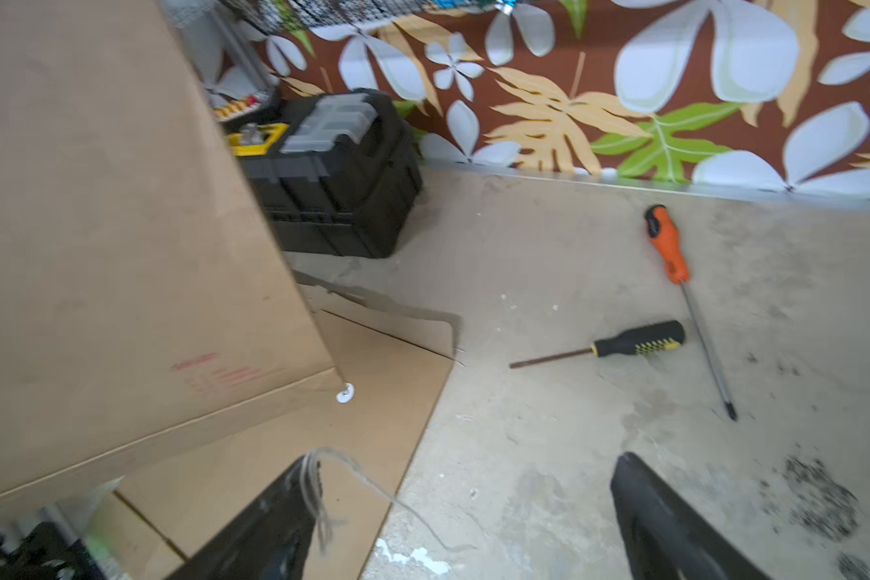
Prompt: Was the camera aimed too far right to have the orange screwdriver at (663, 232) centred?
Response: no

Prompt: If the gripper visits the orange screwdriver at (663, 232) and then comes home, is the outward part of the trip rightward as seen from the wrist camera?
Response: yes

